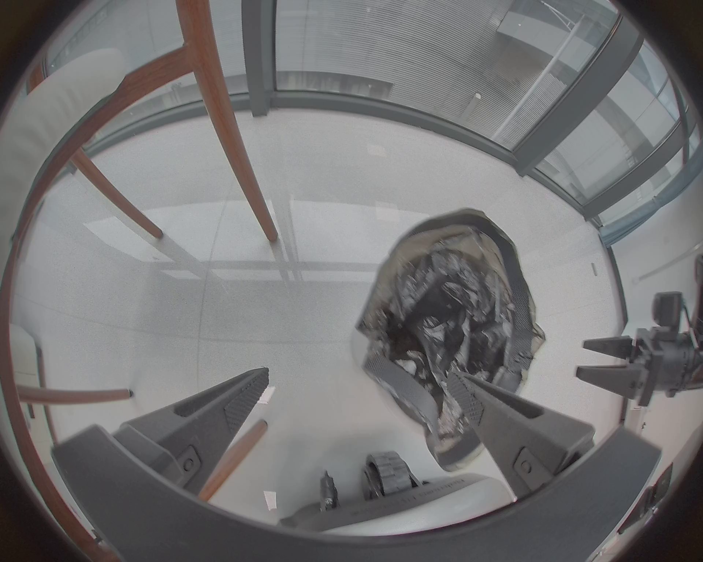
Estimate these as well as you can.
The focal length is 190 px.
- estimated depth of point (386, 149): 63 cm
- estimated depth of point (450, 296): 21 cm
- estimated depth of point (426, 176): 62 cm
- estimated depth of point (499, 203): 68 cm
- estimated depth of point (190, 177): 45 cm
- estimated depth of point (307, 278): 43 cm
